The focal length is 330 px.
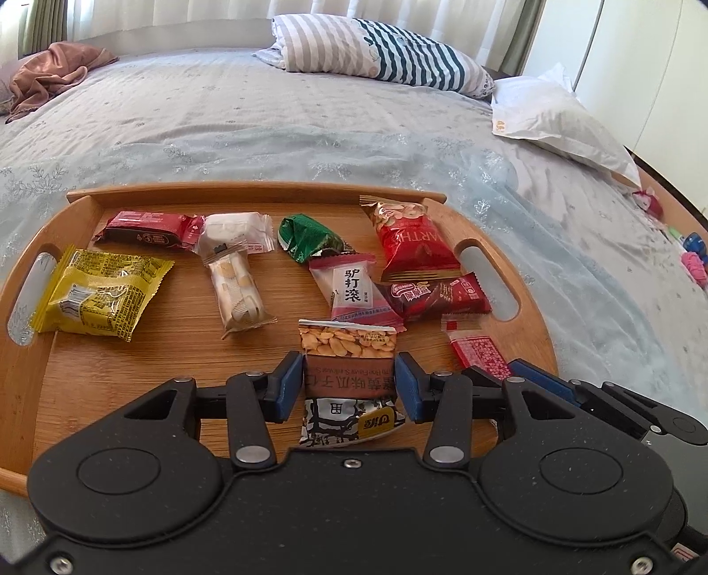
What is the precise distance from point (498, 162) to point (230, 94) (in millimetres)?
523

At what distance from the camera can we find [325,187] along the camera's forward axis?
0.289 metres

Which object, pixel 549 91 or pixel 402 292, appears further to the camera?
pixel 549 91

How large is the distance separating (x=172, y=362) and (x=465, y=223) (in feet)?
0.828

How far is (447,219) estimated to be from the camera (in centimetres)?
29.5

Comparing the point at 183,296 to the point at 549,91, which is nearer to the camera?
the point at 183,296

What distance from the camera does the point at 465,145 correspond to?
16.59 inches

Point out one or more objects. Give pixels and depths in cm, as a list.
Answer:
- pink-edged white packet [352, 288]: 19.6 cm
- green packet [310, 237]: 22.6 cm
- dark red bar [146, 230]: 19.9 cm
- white pillow [558, 120]: 71.4 cm
- striped pillow [385, 58]: 93.7 cm
- sunflower seed packet [348, 354]: 16.8 cm

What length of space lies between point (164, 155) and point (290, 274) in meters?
0.220

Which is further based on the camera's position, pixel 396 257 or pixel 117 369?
pixel 396 257

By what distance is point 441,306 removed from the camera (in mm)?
217

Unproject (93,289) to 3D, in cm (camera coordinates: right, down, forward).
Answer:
(-15.7, 0.7, 15.5)

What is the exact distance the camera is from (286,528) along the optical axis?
0.041 m

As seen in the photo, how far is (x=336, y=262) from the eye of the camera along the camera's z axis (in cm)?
21.5

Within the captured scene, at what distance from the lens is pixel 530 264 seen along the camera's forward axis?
304 mm

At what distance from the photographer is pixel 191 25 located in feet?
3.201

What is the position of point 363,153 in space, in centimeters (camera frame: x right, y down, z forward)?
(1.4, -16.0, 40.3)

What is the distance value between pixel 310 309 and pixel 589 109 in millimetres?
1448
